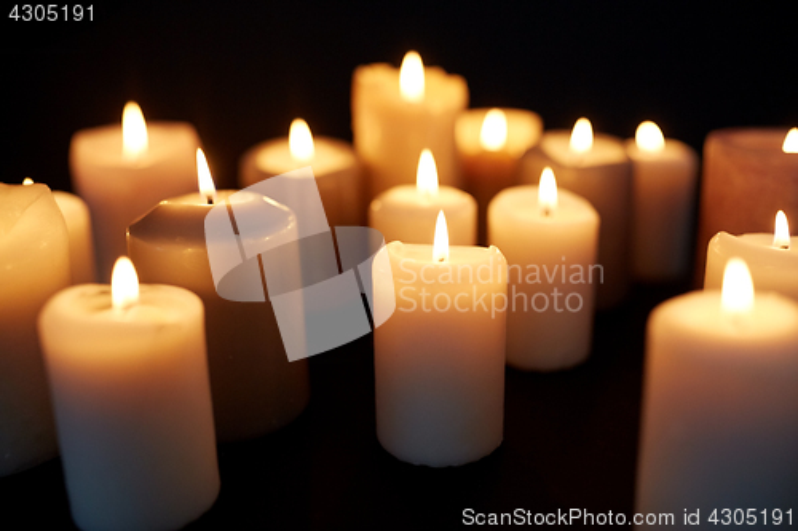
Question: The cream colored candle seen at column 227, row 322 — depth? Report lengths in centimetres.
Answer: Roughly 59.2 centimetres.

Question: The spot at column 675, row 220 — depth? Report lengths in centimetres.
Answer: Roughly 76.2 centimetres.

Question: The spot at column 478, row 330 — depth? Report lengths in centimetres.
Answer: Roughly 57.4 centimetres.

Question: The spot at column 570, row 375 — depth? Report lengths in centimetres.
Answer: Roughly 65.7 centimetres.

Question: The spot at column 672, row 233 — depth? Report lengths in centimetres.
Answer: Roughly 76.4 centimetres.

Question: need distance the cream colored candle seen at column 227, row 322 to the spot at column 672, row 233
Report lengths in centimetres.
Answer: About 31.0 centimetres, straight-line.

